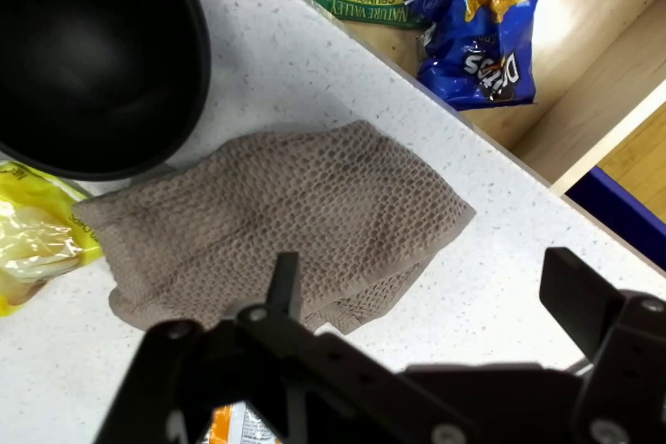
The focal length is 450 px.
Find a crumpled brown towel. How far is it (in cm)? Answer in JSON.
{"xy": [308, 209], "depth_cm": 24.2}
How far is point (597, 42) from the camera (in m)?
0.364
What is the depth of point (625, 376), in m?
0.086
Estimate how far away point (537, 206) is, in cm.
29.0
